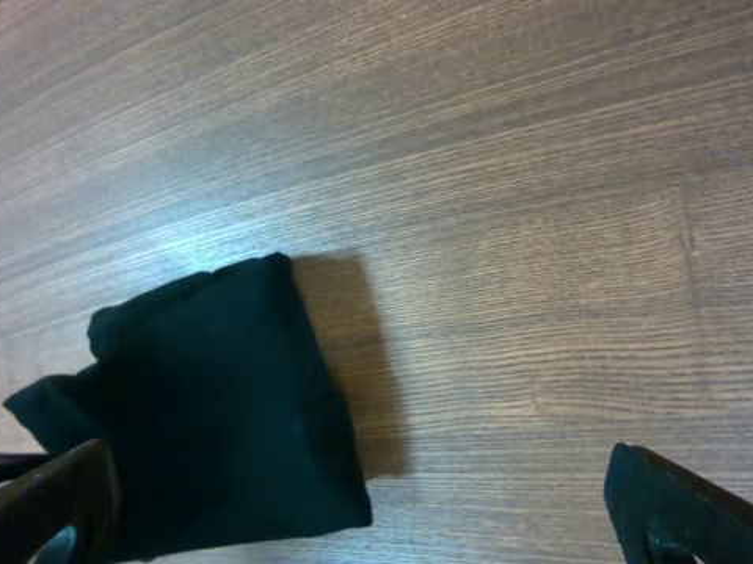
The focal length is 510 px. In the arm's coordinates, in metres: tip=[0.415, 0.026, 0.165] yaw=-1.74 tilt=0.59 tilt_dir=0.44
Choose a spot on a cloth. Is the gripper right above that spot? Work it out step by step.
Cloth: pixel (209, 397)
Going straight down, the gripper lands at: (499, 362)
Gap right in the picture ≈ -0.145 m
Gap up in the picture ≈ -0.020 m
Picture right, in the arm's axes = (cos(yaw), sin(yaw)) = (cos(-1.74), sin(-1.74)) = (-0.168, -0.986)
Picture up, in the arm's axes = (-sin(yaw), cos(yaw)) = (0.986, -0.168)
Move = gap right × picture right + gap up × picture up = -0.145 × (-0.168, -0.986) + (-0.020) × (0.986, -0.168) = (0.005, 0.146) m
Target = tip + move = (0.415, 0.026) + (0.005, 0.146) = (0.420, 0.172) m
Distance to move = √(0.005² + 0.146²) = 0.146 m
Lined up (within 0.02 m)? 0.146 ≥ 0.02, so no
